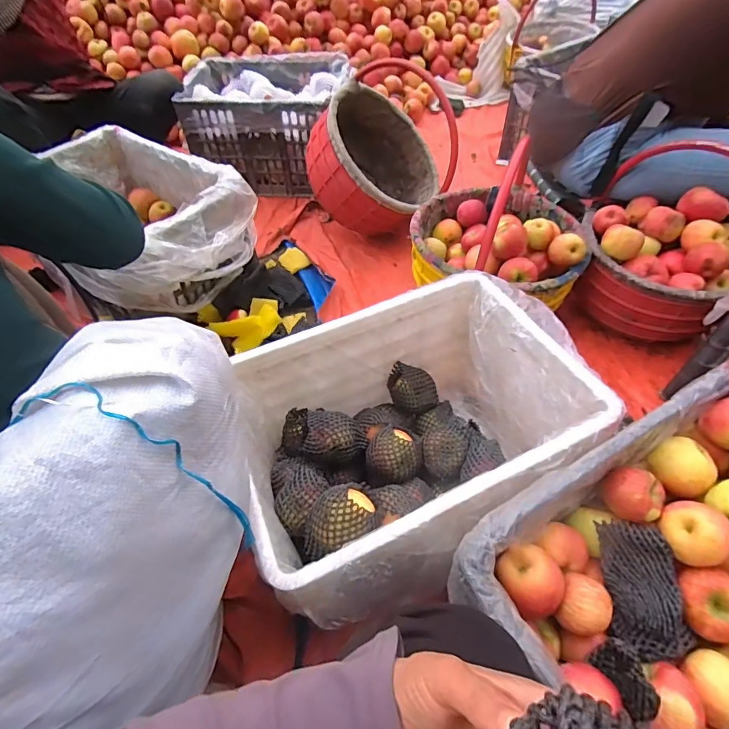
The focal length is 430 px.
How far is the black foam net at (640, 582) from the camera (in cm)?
50.0
